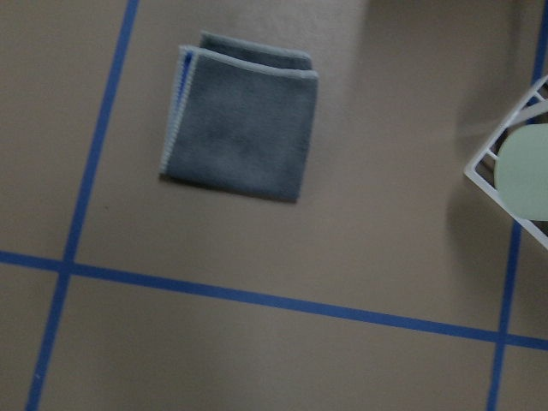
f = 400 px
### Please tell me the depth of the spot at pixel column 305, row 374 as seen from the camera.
The depth is 348 mm.

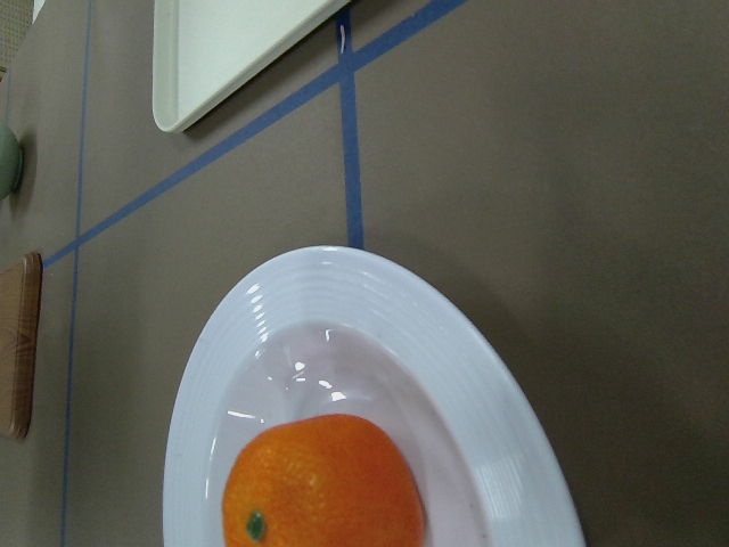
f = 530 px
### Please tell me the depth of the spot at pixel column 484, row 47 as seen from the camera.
The depth is 204 mm.

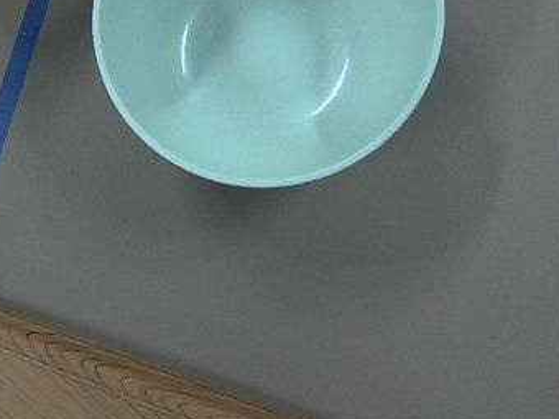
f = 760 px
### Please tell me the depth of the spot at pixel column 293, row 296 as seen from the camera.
The depth is 337 mm.

